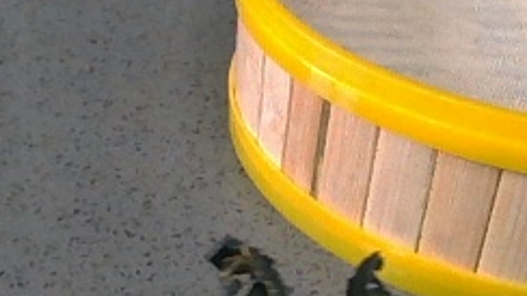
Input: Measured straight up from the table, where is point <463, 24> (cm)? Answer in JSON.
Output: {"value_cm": 3.0}
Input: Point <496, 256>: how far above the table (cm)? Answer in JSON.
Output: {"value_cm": 2.2}
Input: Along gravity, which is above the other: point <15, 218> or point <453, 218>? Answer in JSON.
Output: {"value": "point <453, 218>"}
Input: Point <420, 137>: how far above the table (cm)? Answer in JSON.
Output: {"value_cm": 5.4}
